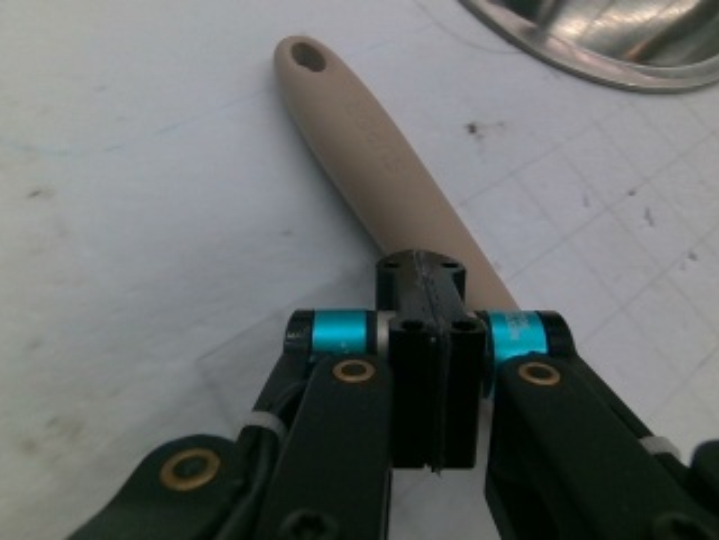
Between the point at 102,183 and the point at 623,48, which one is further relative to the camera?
the point at 623,48

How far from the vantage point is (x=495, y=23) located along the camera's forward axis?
6.42 inches

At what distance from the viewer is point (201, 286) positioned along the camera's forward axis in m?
0.113

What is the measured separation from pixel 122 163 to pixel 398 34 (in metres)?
0.093

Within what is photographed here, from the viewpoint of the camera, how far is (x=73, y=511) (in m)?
0.092

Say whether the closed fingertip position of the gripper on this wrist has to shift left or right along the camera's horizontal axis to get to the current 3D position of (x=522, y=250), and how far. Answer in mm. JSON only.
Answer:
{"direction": "right", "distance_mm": 33}

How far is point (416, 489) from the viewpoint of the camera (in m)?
0.103

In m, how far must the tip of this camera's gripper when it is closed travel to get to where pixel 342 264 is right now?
0.020

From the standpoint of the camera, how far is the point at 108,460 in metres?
0.096

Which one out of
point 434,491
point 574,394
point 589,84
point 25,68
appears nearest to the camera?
point 574,394

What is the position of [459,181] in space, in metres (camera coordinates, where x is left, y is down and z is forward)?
(-0.028, -0.025, 0.137)

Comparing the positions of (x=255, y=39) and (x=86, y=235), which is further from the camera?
(x=255, y=39)

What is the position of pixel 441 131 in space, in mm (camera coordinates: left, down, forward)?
(-24, -41, 143)

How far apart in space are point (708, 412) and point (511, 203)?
0.074 m

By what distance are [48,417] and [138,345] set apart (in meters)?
0.021

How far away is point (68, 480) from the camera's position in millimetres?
94

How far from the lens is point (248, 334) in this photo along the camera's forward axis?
4.34 inches

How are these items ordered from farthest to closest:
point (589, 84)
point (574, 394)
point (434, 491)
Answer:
point (589, 84) > point (434, 491) > point (574, 394)

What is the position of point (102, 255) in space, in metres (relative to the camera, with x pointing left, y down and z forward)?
(0.058, -0.003, 0.111)

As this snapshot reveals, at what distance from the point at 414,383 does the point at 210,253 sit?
65 millimetres

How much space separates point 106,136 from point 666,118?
0.570ft

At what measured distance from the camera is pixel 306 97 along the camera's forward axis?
4.72 inches

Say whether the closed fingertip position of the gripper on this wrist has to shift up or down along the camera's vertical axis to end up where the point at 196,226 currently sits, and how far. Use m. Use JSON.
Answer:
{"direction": "up", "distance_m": 0.018}

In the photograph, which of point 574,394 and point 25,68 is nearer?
point 574,394

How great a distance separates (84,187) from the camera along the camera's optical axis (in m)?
0.117

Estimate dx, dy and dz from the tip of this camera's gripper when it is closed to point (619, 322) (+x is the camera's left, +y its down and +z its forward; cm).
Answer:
(-5.7, 0.7, 1.5)

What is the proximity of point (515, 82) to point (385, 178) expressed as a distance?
82mm
